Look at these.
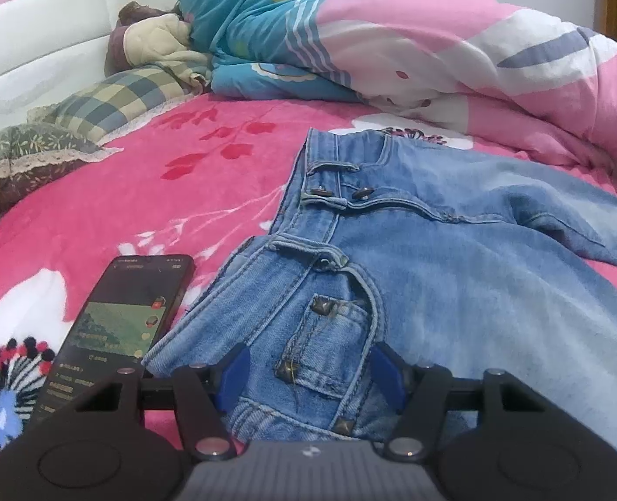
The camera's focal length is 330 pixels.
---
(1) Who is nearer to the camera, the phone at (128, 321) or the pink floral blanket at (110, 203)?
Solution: phone
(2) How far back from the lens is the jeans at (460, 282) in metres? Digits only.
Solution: 0.186
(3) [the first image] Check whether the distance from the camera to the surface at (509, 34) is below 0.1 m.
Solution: No.
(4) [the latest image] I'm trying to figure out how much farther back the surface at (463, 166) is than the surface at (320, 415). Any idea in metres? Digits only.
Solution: 0.189
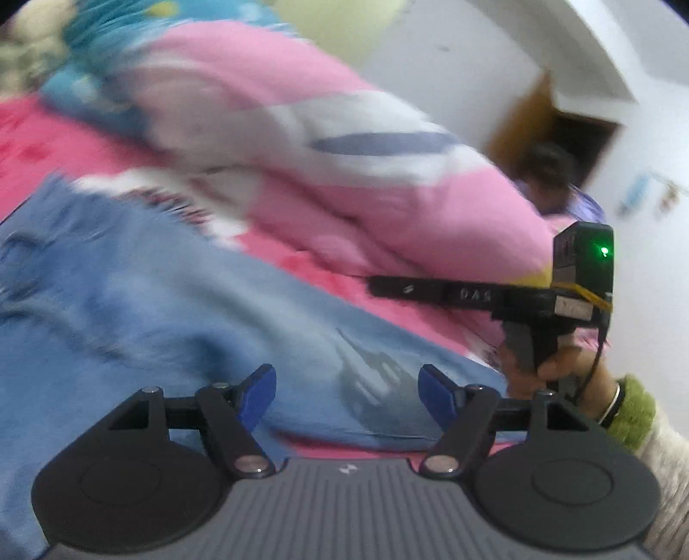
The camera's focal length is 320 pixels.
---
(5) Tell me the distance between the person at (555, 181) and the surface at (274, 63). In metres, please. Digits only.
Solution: 0.910
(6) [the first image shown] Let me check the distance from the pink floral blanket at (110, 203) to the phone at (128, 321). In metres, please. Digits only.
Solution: 0.181
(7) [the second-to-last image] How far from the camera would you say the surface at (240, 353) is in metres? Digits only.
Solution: 0.122
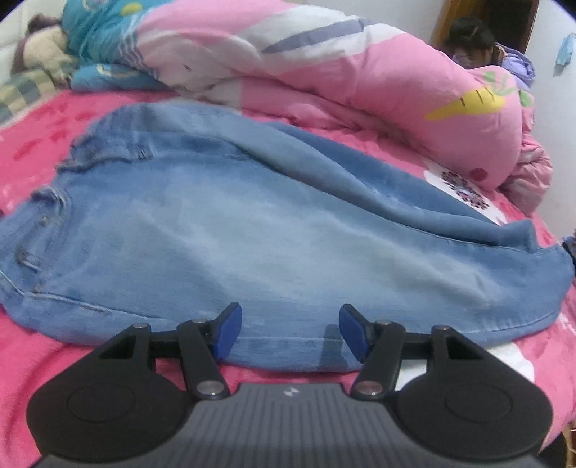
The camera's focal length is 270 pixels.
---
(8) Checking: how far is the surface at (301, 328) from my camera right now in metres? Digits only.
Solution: 0.156
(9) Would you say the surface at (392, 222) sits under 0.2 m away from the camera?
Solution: No.
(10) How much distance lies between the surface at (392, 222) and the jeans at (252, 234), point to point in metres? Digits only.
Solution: 0.150
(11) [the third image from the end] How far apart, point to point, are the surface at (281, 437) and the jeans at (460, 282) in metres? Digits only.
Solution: 0.138
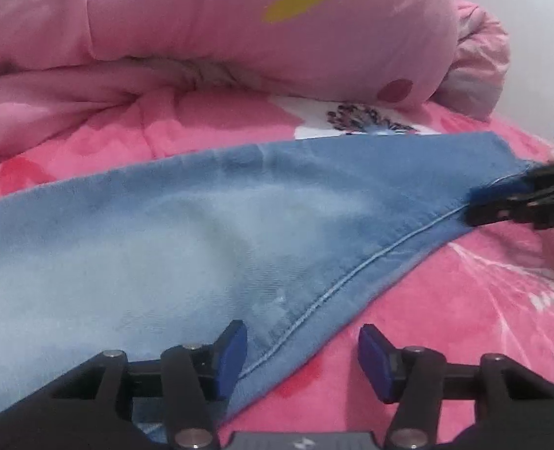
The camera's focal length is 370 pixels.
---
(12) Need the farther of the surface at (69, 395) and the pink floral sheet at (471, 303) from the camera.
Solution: pink floral sheet at (471, 303)
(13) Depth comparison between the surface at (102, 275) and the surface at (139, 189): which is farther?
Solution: surface at (139, 189)
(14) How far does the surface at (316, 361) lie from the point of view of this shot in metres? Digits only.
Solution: 0.151
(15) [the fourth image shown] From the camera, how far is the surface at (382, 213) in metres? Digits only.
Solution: 0.235
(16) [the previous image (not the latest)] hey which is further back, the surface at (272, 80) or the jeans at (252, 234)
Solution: surface at (272, 80)
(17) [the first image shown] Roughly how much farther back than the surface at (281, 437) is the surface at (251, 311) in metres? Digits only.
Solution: 0.046
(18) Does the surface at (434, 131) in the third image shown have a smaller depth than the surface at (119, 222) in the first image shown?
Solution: No.
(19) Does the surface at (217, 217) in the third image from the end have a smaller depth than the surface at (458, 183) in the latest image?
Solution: No.
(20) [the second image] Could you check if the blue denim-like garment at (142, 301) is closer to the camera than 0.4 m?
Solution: Yes.
